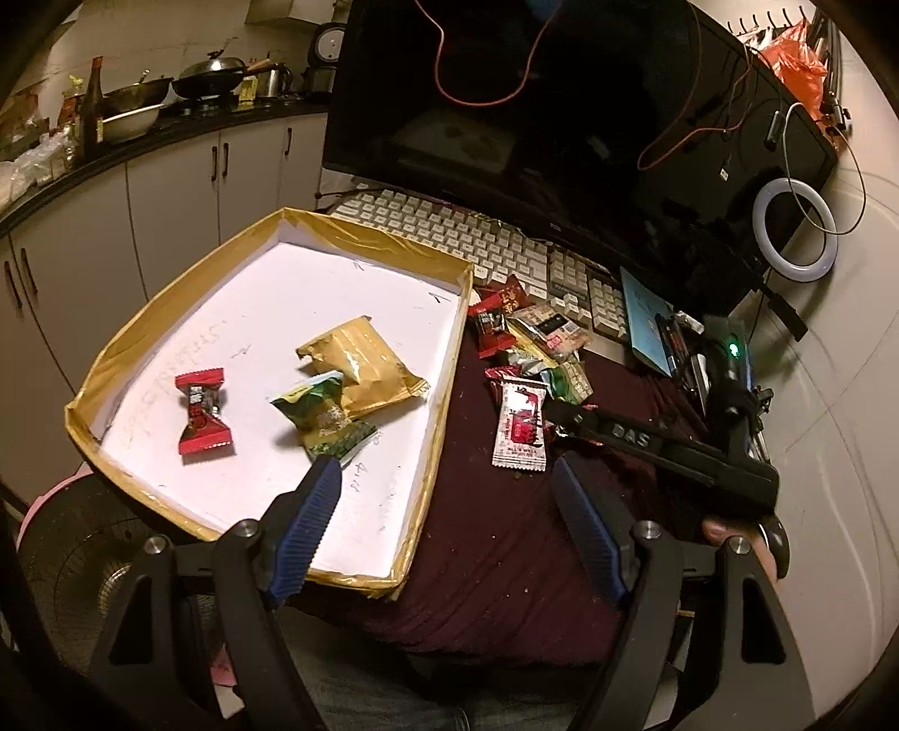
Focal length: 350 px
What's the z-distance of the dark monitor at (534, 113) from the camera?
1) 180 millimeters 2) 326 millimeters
2

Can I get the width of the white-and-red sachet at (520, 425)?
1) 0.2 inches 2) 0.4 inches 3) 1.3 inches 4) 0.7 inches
3

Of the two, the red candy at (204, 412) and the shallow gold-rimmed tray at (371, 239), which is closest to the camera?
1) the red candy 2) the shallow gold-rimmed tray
1

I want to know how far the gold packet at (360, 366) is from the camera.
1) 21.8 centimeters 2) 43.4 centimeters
1

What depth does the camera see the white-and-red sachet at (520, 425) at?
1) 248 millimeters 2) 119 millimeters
1

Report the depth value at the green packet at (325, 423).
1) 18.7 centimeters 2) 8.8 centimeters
1

